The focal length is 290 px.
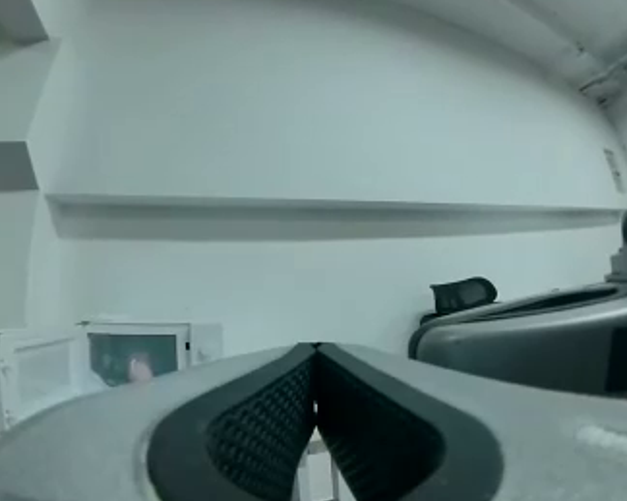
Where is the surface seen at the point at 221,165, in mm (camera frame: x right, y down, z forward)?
(-388, -349, 1153)

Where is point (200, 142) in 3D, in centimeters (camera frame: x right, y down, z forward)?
(-48.8, -45.2, 114.0)

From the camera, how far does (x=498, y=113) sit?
1839mm

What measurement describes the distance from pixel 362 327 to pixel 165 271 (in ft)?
3.040

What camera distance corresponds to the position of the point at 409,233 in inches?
61.40

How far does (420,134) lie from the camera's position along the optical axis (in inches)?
59.96

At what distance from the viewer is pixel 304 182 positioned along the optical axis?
1252mm

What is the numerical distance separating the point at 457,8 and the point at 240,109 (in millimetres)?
2121

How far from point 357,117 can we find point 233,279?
40.08 inches

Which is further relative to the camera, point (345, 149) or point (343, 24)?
point (343, 24)

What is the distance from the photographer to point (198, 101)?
3.812 feet

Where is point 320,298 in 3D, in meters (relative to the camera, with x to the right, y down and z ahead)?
(0.031, 0.225, 1.357)

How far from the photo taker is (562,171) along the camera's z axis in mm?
2000

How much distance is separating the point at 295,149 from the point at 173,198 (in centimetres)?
57.1

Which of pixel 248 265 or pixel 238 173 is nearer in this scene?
pixel 238 173

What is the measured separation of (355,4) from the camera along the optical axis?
5.225 ft

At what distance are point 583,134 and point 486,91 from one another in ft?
5.731

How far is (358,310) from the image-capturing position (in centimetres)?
140.2

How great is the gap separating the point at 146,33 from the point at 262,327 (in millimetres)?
1565

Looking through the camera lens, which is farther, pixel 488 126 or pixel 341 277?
pixel 488 126

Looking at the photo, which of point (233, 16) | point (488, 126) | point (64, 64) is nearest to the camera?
point (64, 64)

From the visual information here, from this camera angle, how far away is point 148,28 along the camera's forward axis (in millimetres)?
1127

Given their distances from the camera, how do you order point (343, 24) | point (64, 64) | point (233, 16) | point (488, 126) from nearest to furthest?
point (64, 64) < point (233, 16) < point (343, 24) < point (488, 126)
